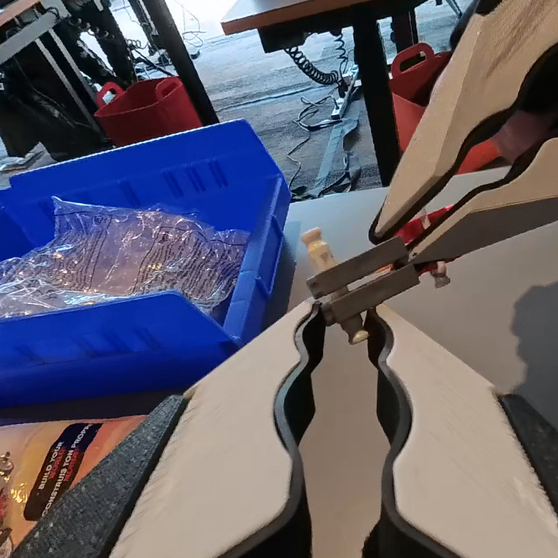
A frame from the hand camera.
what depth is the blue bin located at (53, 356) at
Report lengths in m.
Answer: 0.344 meters
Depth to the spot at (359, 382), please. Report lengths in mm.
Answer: 308 millimeters
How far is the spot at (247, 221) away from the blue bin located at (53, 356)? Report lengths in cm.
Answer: 21.3 centimeters
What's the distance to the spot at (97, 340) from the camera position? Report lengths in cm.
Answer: 32.2 centimeters
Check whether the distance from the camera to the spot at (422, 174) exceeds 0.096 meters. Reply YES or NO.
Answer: YES
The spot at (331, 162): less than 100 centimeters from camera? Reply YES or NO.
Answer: NO
